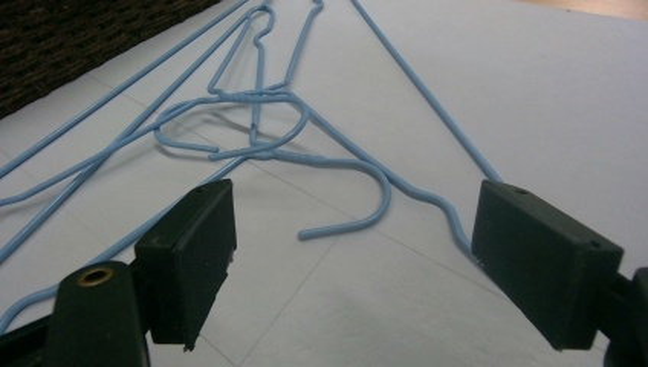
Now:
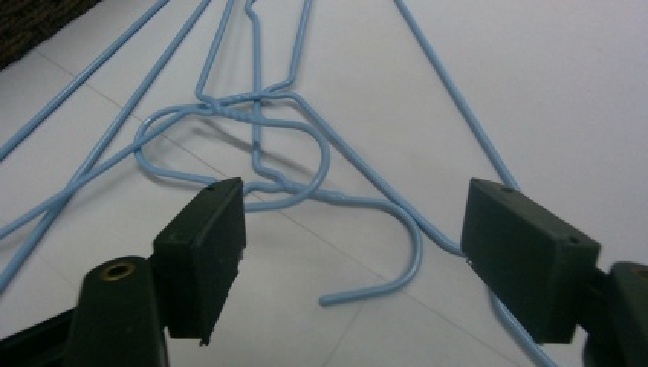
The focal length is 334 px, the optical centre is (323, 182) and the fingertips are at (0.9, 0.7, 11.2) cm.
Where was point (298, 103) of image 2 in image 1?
[291, 97]
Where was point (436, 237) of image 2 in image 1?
[403, 187]
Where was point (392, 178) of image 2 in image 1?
[366, 146]
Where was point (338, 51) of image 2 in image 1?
[327, 64]
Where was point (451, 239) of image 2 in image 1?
[417, 189]
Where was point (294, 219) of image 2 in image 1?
[280, 178]
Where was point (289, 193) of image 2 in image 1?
[278, 160]
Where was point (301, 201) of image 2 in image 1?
[288, 164]
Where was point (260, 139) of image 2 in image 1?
[258, 123]
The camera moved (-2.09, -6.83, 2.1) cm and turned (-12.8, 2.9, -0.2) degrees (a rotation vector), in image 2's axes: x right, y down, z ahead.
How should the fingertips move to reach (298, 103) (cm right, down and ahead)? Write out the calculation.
Same point in image 1: (291, 97)
Lens distortion: small
With the camera's turn undone = (291, 97) rotated by (12.8, -2.9, 0.2) degrees = (271, 10)
Shift in y = 10 - 103 = -93 px
Pixels from centre = 10 - 182 = -172 px
Depth = (focal length * move down - pixels from centre * move ahead) / shift = (334 * (-6.83) - (-172) * 2.1) / (-93) = (-2281.22 - (-361.2)) / (-93) = -1920.02 / (-93) = 20.6 cm
Right of the camera = (x - centre x) * depth / focal length = (298 - 323) * 20.6 / 334 = -1.5 cm
Down from the camera = (y - centre y) * depth / focal length = (103 - 182) * 20.6 / 334 = -4.9 cm
Offset = (right, down, depth) - fingertips = (-1.5, -4.9, 20.6) - (0.9, 0.7, 11.2) = (-2.4, -5.6, 9.4) cm
Would the fingertips close on that exact spot? no
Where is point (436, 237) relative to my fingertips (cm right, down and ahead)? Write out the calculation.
Same point in image 1: (403, 187)
Lens distortion: small
With the camera's turn undone = (403, 187) rotated by (12.8, -2.9, 0.2) degrees = (387, 112)
Shift in y = 112 - 237 = -125 px
Pixels from centre = 112 - 182 = -70 px
Depth = (focal length * move down - pixels from centre * move ahead) / shift = (334 * (-6.83) - (-70) * 2.1) / (-125) = (-2281.22 - (-147)) / (-125) = -2134.22 / (-125) = 17.1 cm
Right of the camera = (x - centre x) * depth / focal length = (436 - 323) * 17.1 / 334 = 5.8 cm
Down from the camera = (y - centre y) * depth / focal length = (237 - 182) * 17.1 / 334 = 2.8 cm
Offset = (right, down, depth) - fingertips = (5.8, 2.8, 17.1) - (0.9, 0.7, 11.2) = (4.9, 2.1, 5.9) cm
Would the fingertips close on that exact spot? no
